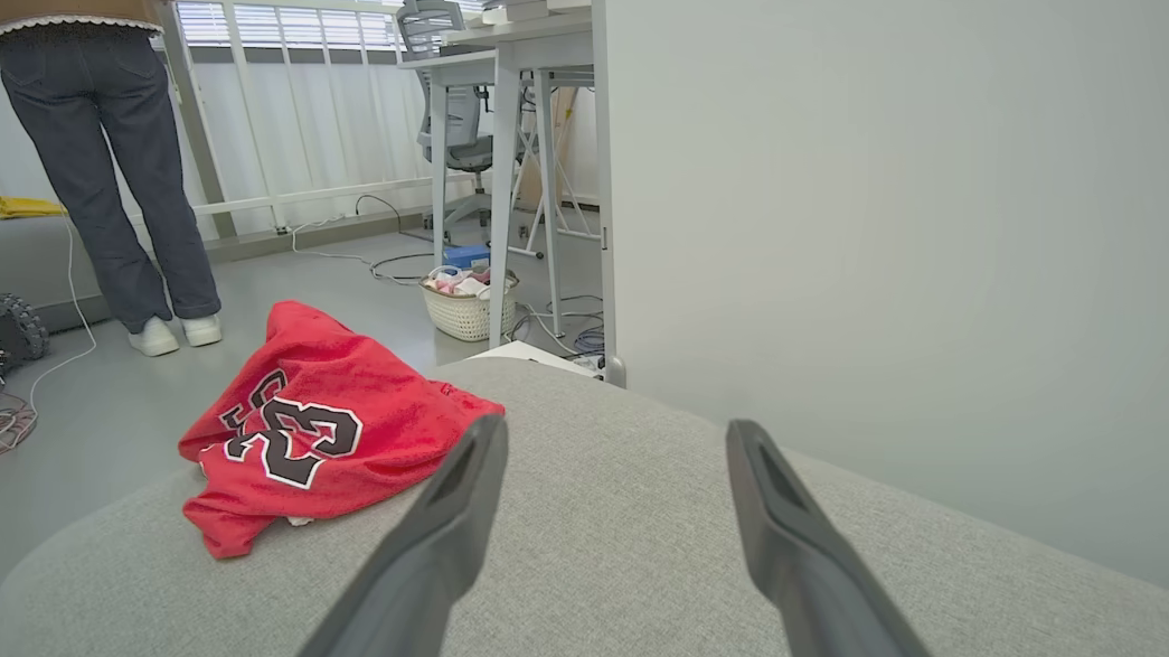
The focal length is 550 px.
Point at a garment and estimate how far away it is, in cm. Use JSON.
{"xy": [83, 72], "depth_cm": 126.7}
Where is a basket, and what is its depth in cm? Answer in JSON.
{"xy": [455, 309], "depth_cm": 159.3}
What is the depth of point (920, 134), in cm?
48.3
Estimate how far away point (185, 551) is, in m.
0.379
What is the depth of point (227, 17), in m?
2.303
